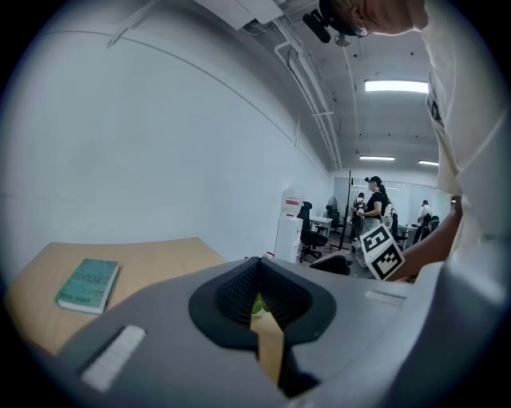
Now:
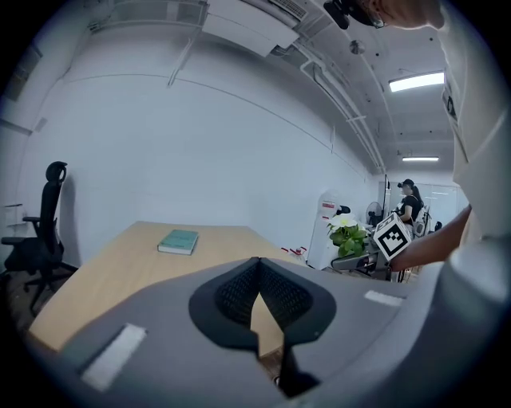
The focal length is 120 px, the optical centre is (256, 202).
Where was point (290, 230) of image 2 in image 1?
[252, 234]
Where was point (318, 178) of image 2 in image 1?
[282, 173]
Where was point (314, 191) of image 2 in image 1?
[277, 187]
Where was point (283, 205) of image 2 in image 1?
[243, 206]
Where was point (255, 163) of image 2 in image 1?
[207, 151]
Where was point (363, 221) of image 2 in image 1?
[321, 215]
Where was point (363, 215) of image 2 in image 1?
[321, 209]
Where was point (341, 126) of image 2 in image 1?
[305, 121]
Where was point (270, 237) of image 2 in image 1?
[229, 245]
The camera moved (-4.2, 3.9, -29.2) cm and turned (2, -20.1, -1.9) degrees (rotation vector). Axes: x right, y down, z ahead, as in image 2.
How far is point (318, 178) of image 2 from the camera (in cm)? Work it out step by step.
Match in image 1: (282, 173)
Lens distortion: too large to triangulate
Estimated depth ≈ 178.1 cm
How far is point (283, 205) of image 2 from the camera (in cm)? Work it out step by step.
Match in image 1: (243, 206)
Lens distortion: small
With the camera's turn undone = (243, 206) rotated by (-2, 20.1, 1.9) degrees = (286, 211)
Shift in y = 211 − 205 = 6 px, too small to triangulate
Estimated depth ≈ 146.6 cm
